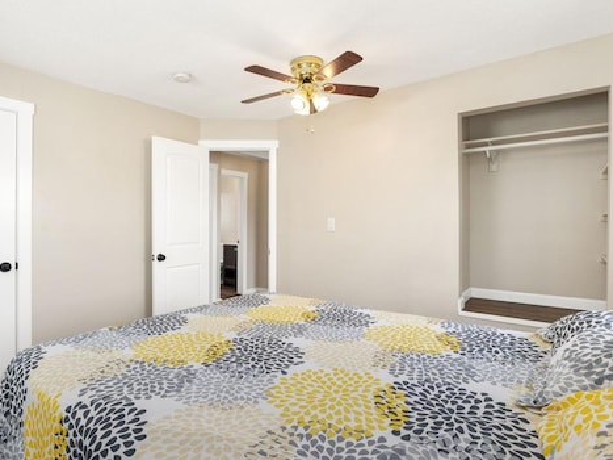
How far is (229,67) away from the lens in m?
2.71

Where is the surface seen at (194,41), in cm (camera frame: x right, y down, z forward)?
(-72, -120, 231)

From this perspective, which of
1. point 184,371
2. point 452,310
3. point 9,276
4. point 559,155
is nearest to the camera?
point 184,371

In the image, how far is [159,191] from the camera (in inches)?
135

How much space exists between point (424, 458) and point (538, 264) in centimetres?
353

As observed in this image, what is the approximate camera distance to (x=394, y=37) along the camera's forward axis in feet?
7.81

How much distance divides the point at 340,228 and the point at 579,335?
2417 mm

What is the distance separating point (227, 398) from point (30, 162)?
2.60 m

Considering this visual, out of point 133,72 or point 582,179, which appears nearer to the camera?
point 133,72

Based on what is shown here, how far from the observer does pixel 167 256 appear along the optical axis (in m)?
3.51

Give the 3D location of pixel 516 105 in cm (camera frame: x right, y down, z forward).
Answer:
(152, -91, 288)

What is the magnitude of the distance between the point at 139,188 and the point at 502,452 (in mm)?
3376

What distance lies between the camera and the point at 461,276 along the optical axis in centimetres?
316

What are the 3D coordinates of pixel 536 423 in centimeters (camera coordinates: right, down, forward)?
(60, 51, 105)

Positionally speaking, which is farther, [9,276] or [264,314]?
[9,276]

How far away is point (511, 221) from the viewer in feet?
12.9

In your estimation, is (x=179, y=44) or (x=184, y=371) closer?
(x=184, y=371)

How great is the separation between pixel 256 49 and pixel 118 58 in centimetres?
100

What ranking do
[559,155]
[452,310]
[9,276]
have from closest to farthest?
[9,276], [452,310], [559,155]

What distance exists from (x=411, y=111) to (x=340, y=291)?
175 centimetres

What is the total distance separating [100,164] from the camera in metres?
3.10

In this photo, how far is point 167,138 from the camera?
3.64 meters

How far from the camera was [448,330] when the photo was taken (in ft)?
6.27
